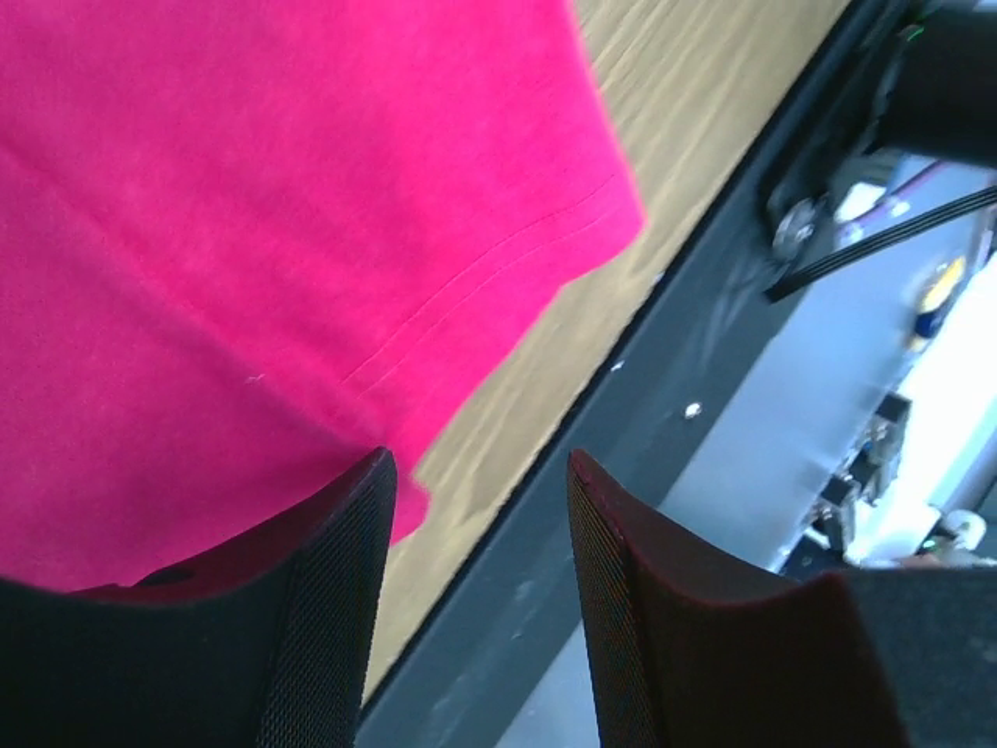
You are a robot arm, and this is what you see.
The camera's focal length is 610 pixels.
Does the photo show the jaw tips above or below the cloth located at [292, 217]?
The jaw tips appear below the cloth located at [292, 217] in the photo.

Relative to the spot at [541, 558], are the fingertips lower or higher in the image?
In the image, the fingertips appear higher than the spot at [541, 558].

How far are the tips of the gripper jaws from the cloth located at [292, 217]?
Something like 69 millimetres.

